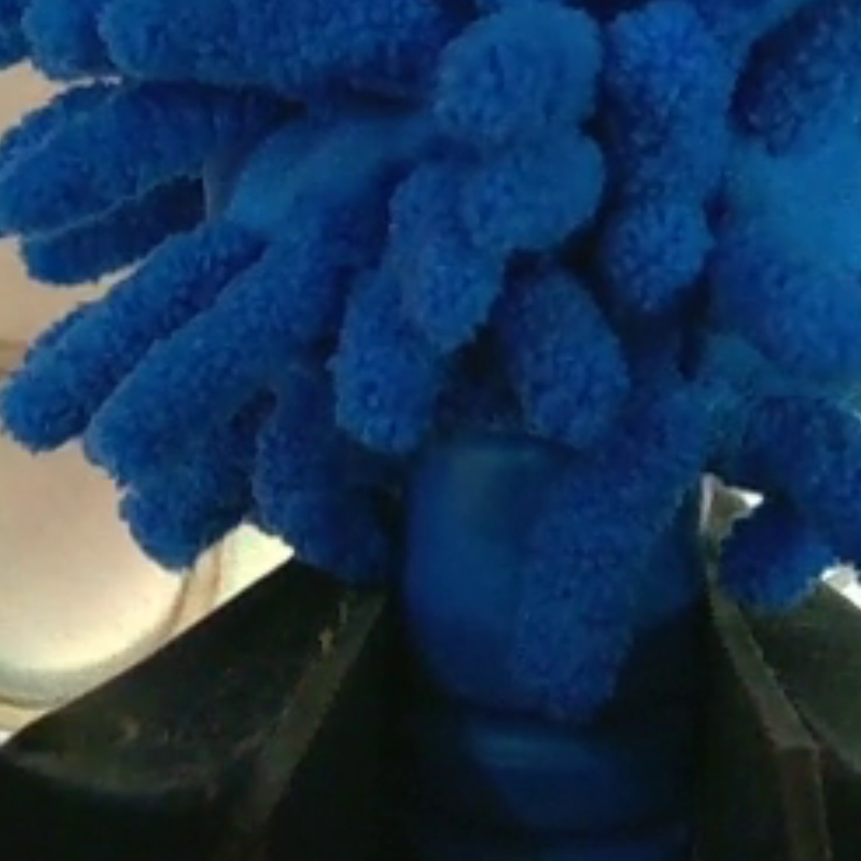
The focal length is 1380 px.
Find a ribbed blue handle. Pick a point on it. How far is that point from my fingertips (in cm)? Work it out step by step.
Where the fingertips would meet: at (544, 475), depth ≈ 14.9 cm
Ribbed blue handle: at (547, 834), depth ≈ 10.0 cm
Ahead = object depth - fingertip depth = 10.0 - 14.9 = -4.9 cm
Right of the fingertips ≈ 0.1 cm
Down from the fingertips ≈ 2.1 cm
Total distance = √(ahead² + right² + down²) = √((-4.9)² + 0.1² + 2.1²) = 5.3 cm
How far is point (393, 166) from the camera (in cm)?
9.9
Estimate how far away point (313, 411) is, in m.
0.104
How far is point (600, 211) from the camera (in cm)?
9.5
